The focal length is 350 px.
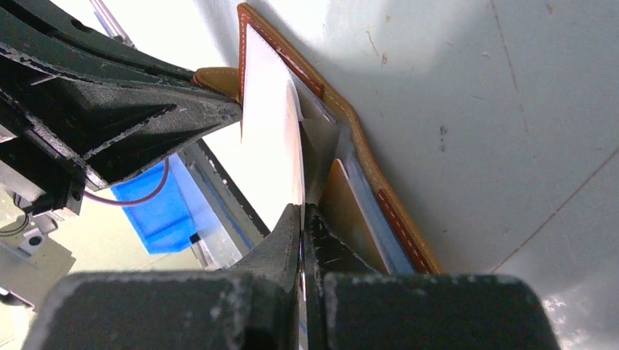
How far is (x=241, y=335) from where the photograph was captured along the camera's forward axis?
31 millimetres

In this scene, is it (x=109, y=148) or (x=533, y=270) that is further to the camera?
(x=109, y=148)

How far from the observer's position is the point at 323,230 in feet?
0.355

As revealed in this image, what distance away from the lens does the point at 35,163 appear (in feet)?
0.498

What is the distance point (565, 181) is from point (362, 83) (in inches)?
2.32

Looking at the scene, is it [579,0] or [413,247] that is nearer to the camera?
[579,0]

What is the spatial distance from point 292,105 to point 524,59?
0.262 feet

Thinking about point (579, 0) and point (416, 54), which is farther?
point (416, 54)

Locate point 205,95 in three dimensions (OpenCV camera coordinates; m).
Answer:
(-0.052, -0.039, 0.170)

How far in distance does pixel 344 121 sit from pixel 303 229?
39 millimetres

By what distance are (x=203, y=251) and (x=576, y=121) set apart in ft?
2.896

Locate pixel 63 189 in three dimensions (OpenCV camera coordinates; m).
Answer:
(-0.116, 0.007, 0.160)

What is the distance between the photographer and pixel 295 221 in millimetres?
119

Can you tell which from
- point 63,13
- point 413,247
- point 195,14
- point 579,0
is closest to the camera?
point 579,0

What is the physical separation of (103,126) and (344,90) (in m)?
0.121

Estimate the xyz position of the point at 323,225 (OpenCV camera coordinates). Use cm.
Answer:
(0.5, 1.7, 11.3)

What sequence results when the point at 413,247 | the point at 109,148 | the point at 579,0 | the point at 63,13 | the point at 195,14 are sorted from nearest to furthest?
the point at 579,0 → the point at 413,247 → the point at 63,13 → the point at 109,148 → the point at 195,14

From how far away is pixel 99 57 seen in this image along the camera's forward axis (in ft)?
0.489

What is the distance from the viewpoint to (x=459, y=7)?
0.071 meters

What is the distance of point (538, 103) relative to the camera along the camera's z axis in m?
0.067

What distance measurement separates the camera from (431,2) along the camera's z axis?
0.075 metres

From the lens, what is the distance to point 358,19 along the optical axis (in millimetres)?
96

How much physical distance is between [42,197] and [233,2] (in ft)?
0.408
